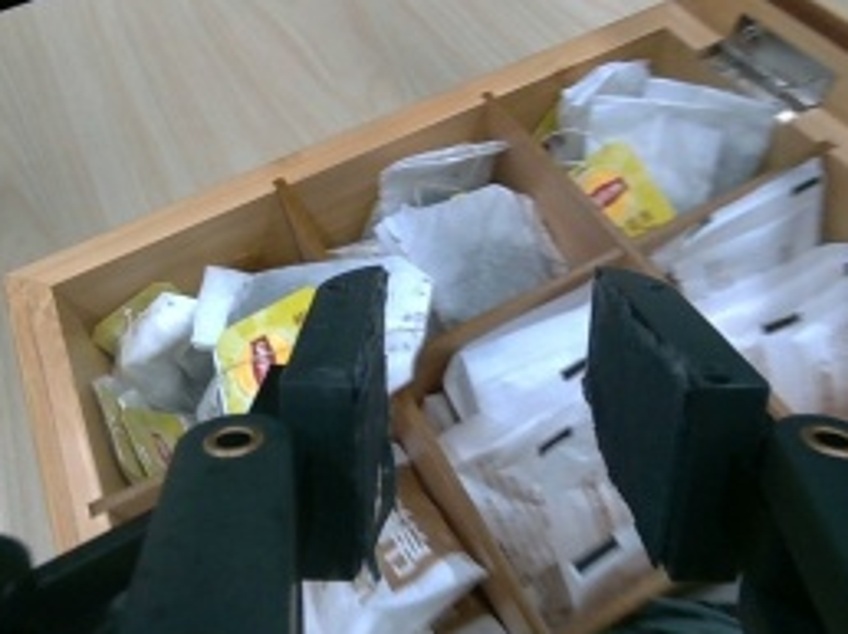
Suppose the robot is aiming for the metal hinge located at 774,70 but is positioned above the yellow tag located at 254,343 by mistake. To fix this, should it move left or right? Format: JSON

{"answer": "right"}

Hooking the yellow tag located at 254,343 and towing it rightward across the picture would take it which way, toward the centre or away from the centre? Format: JSON

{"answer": "toward the centre"}

When handing tools across in bottom-to-top image order, which of the metal hinge or the yellow tag located at 254,343 passes over first? Format: JSON

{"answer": "the yellow tag"}

Trimming the picture strip by strip from its bottom, does the metal hinge survive longer than the yellow tag located at 254,343? Format: JSON

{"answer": "yes"}

